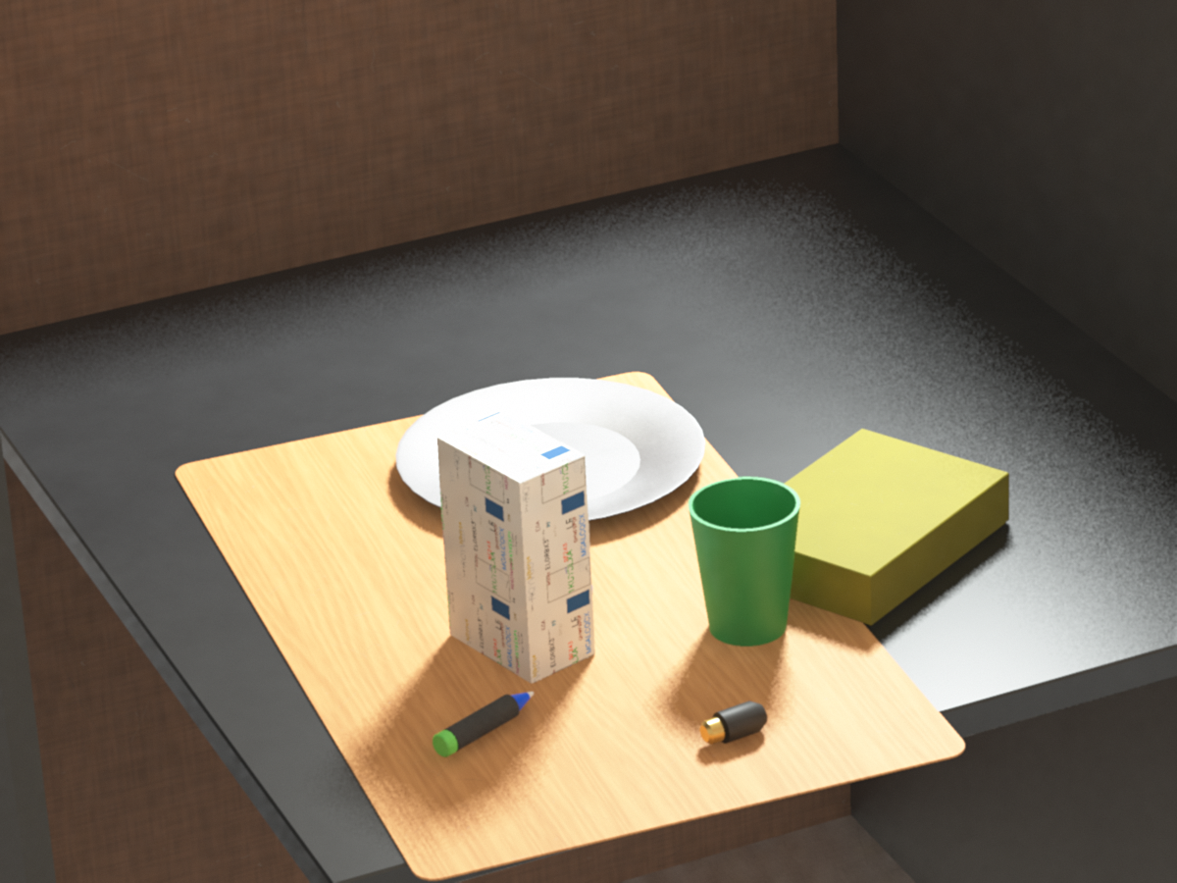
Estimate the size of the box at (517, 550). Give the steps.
True size ≈ 19.6 cm
Endpoints: (508, 414), (526, 680)
Size in the image = √((526 - 508)² + (680 - 414)²) = 267 px
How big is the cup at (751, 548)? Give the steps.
True size ≈ 12.5 cm
Endpoints: (739, 477), (767, 643)
Size in the image = √((767 - 739)² + (643 - 477)²) = 168 px
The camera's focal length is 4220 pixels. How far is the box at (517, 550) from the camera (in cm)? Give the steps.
Distance from the camera = focal length × true size / size in the image = 4220 × 19.6 / 267 = 309.8 cm
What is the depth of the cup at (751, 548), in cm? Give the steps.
Distance from the camera = focal length × true size / size in the image = 4220 × 12.5 / 168 = 314.0 cm
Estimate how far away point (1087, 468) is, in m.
3.37
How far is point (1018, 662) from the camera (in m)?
3.11
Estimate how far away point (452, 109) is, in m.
3.77
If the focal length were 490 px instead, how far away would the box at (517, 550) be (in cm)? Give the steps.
Distance from the camera = focal length × true size / size in the image = 490 × 19.6 / 267 = 36.0 cm
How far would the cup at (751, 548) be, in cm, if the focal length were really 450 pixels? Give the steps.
Distance from the camera = focal length × true size / size in the image = 450 × 12.5 / 168 = 33.5 cm
